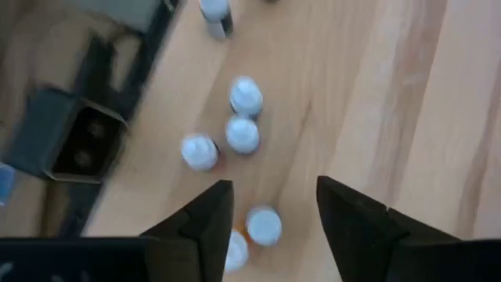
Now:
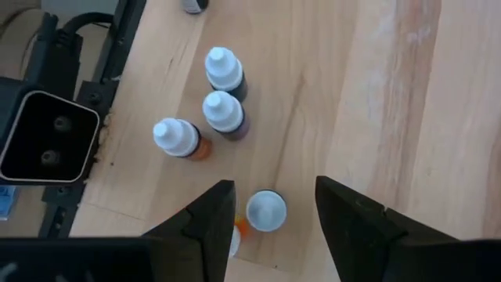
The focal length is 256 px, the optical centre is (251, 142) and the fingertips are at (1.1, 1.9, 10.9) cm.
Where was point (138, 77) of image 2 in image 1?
[162, 91]
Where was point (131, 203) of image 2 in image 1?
[145, 205]
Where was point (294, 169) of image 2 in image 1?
[297, 184]
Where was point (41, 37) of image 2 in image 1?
[87, 59]
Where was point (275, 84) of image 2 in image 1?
[285, 110]
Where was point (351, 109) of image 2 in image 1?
[351, 138]
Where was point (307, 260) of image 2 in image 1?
[302, 266]
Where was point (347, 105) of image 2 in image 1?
[347, 134]
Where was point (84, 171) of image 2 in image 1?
[106, 172]
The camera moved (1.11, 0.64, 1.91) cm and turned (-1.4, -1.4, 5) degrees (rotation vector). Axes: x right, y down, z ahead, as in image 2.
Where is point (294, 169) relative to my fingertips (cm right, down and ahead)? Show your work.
Match in image 1: (297, 184)
Lens distortion: small
Corrected for the turn = (297, 184) rotated by (1.4, 1.4, -5) degrees = (307, 173)
Parallax in x = 307 - 294 = 13 px
Pixels from centre = 307 - 251 = 56 px
Depth = (focal length * move right - pixels from centre * move ahead) / parallax = (256 * 1.11 - 56 * 1.91) / 13 = (284.16 - 106.96) / 13 = 177.2 / 13 = 13.6 cm
Right of the camera = (x - centre x) * depth / focal length = (294 - 251) * 13.6 / 256 = 2.3 cm
Down from the camera = (y - centre y) * depth / focal length = (169 - 142) * 13.6 / 256 = 1.4 cm
Offset = (right, down, depth) - fingertips = (2.3, 1.4, 13.6) - (1.1, 1.9, 10.9) = (1.2, -0.5, 2.7) cm
If I closed now, would that point be between the fingertips? no
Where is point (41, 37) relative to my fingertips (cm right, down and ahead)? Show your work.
Match in image 1: (87, 59)
Lens distortion: small
Corrected for the turn = (87, 59) rotated by (1.4, 1.4, -5) degrees = (88, 68)
Parallax in x = 88 - 41 = 47 px
Pixels from centre = 88 - 251 = -163 px
Depth = (focal length * move right - pixels from centre * move ahead) / parallax = (256 * 1.11 - (-163) * 1.91) / 47 = (284.16 - (-311.33)) / 47 = 595.49 / 47 = 12.7 cm
Right of the camera = (x - centre x) * depth / focal length = (41 - 251) * 12.7 / 256 = -10.4 cm
Down from the camera = (y - centre y) * depth / focal length = (37 - 142) * 12.7 / 256 = -5.2 cm
Offset = (right, down, depth) - fingertips = (-10.4, -5.2, 12.7) - (1.1, 1.9, 10.9) = (-11.5, -7.1, 1.8) cm
If I closed now, would that point be between the fingertips? no
